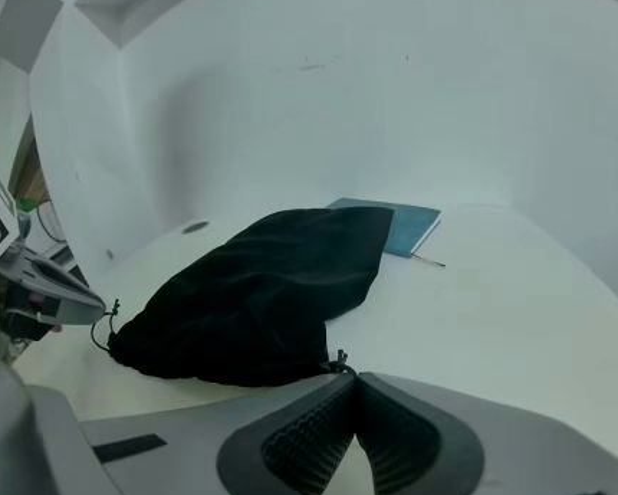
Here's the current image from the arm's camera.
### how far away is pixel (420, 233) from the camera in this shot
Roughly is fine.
0.27 metres

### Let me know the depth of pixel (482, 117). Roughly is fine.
0.28 metres

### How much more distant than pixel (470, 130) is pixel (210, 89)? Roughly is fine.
0.13 metres

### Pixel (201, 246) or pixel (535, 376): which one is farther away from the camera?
pixel (201, 246)

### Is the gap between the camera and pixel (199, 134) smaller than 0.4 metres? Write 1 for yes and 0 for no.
0

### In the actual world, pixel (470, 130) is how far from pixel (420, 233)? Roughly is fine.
0.23 metres

